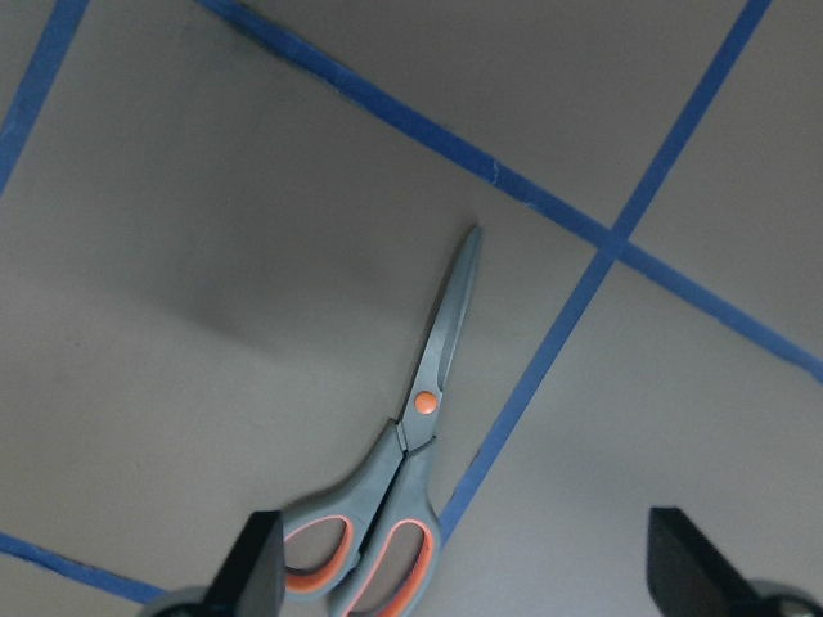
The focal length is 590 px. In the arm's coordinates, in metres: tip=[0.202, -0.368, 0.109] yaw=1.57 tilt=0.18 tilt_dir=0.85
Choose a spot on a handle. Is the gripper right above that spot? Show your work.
Handle: pixel (406, 507)
Where the gripper would land: (409, 384)
Offset right in the image ≈ -0.002 m
Offset up in the image ≈ -0.059 m
Image right, in the arm's axes = (cos(yaw), sin(yaw)) = (cos(1.57), sin(1.57)) = (0.001, 1.000)
Image up, in the arm's axes = (-sin(yaw), cos(yaw)) = (-1.000, 0.001)
Move = offset right × image right + offset up × image up = -0.002 × (0.001, 1.000) + (-0.059) × (-1.000, 0.001) = (0.059, -0.002) m
Target = tip + move = (0.202, -0.368) + (0.059, -0.002) = (0.261, -0.370) m
Length of the move = √(0.059² + (-0.002)²) = 0.059 m
Lined up (within 0.02 m)? 0.059 ≥ 0.02, so no
